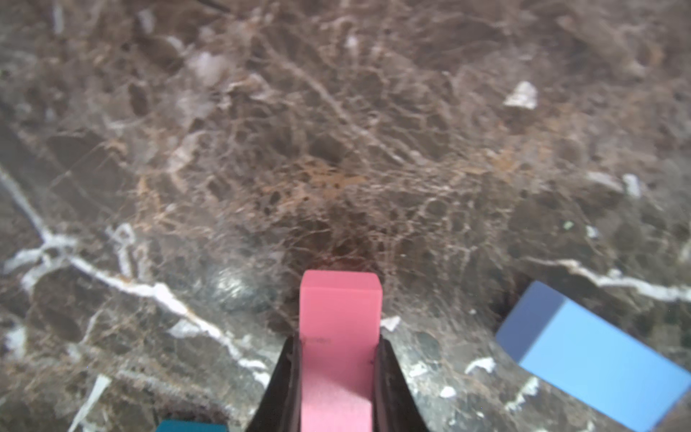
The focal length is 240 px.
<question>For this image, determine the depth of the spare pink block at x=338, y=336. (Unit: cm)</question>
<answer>8.4 cm.</answer>
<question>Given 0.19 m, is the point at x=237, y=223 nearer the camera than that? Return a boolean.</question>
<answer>True</answer>
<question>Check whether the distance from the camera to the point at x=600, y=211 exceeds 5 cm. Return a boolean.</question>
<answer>True</answer>
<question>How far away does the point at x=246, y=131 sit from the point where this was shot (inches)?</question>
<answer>3.5 in.</answer>
